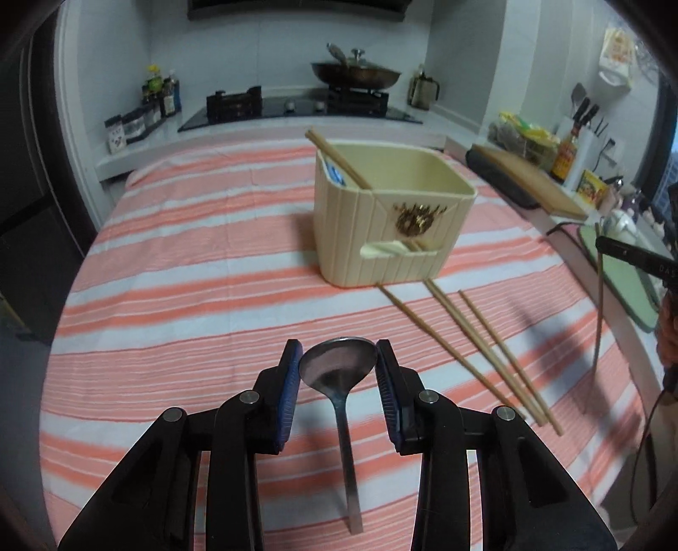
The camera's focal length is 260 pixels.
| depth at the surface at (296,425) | 19.1cm. |
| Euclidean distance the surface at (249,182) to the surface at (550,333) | 55.2cm. |
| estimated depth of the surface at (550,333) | 26.9cm. |
